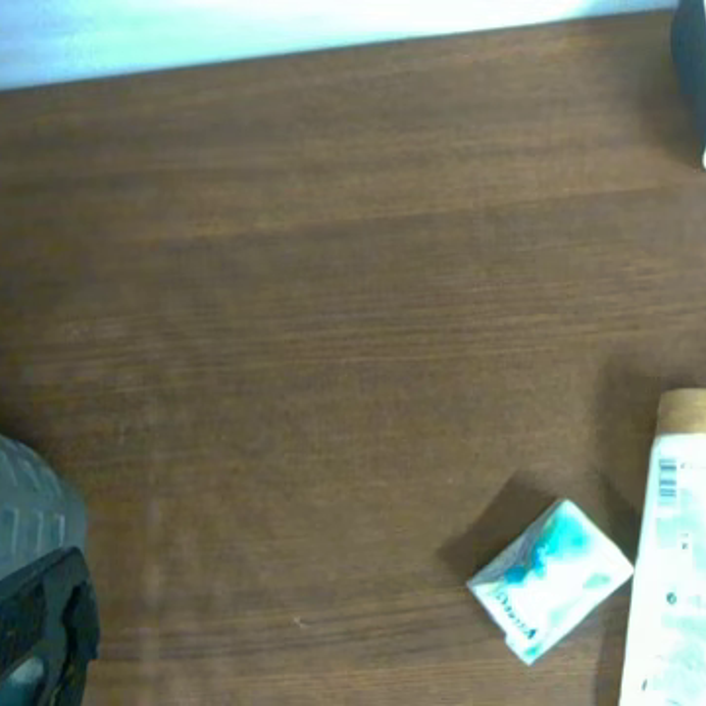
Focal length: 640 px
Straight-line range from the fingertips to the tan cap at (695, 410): 297 millimeters.
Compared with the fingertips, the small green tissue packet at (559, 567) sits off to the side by 79 millimeters right.
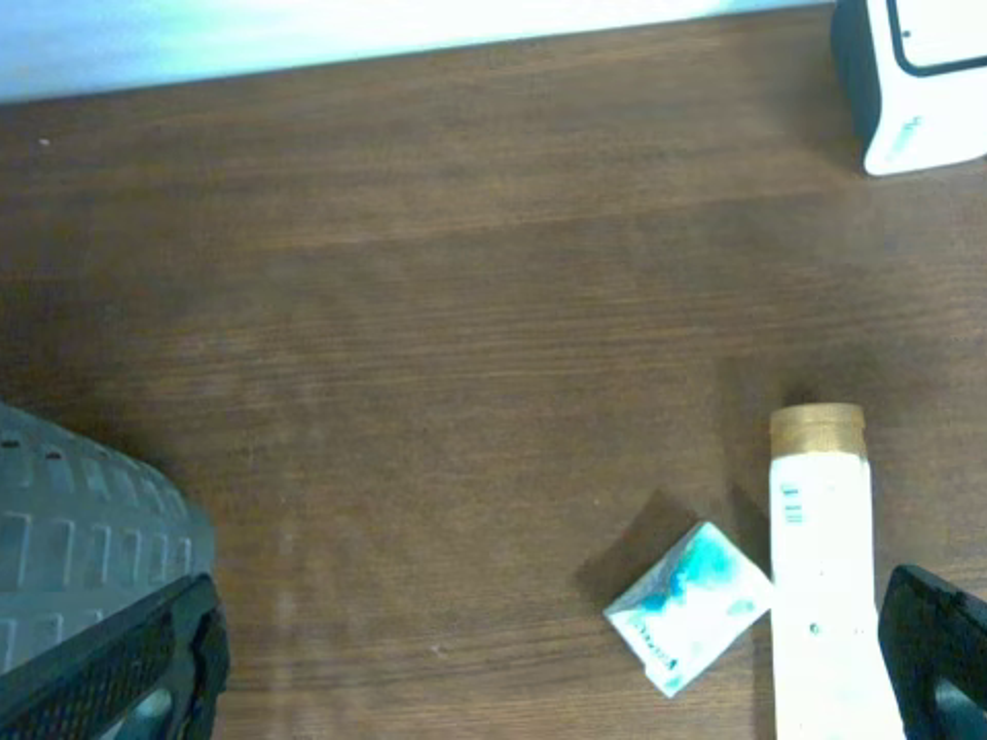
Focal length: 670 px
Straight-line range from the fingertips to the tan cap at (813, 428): 291 millimeters.
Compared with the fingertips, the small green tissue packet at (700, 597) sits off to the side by 72 millimeters right.
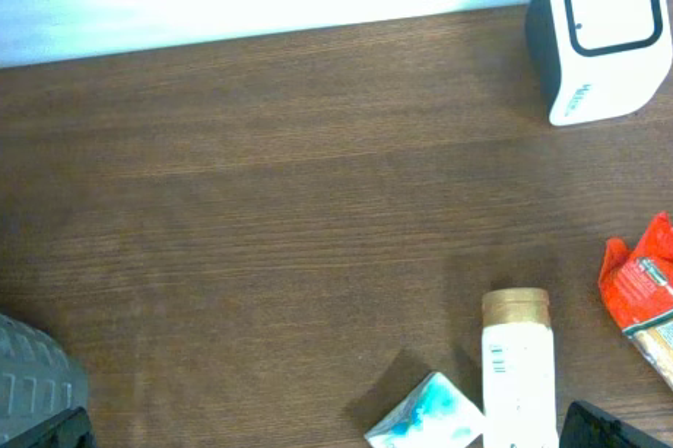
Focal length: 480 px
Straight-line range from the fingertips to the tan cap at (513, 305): 292 millimeters.
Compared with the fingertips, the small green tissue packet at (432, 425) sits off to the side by 72 millimeters right.
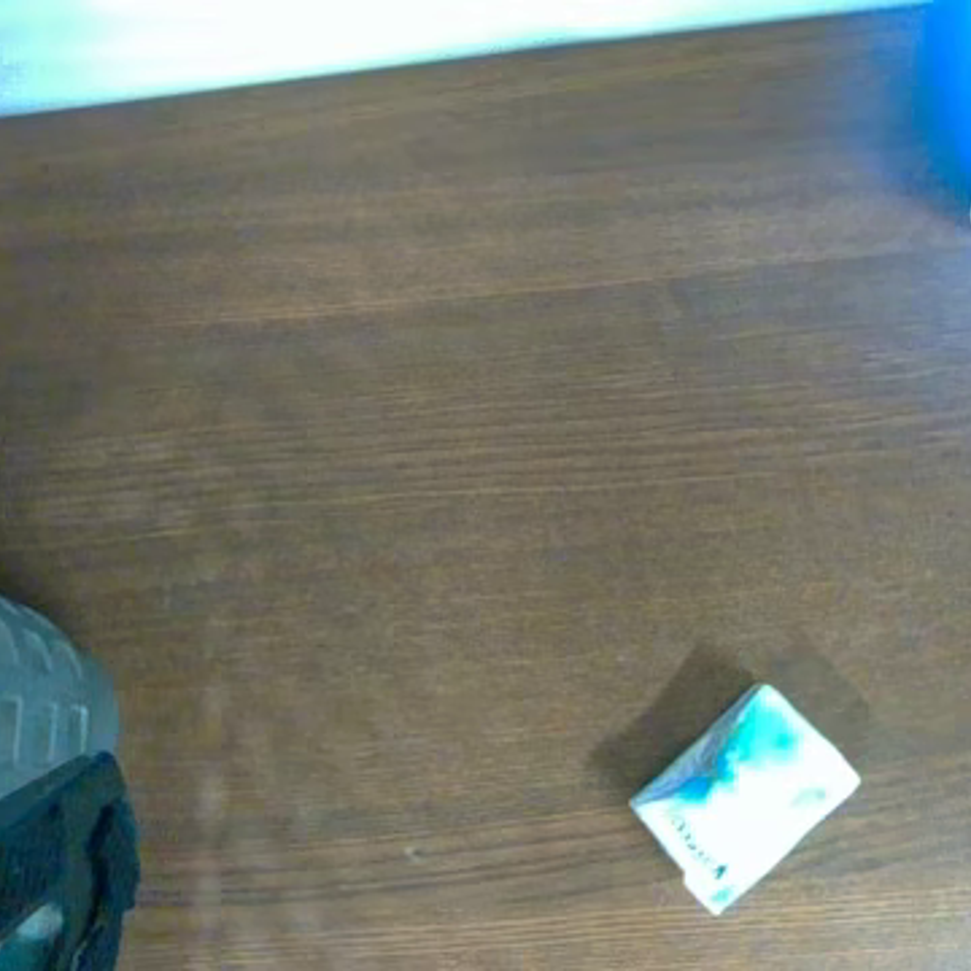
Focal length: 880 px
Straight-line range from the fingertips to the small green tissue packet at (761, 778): 262 millimeters.
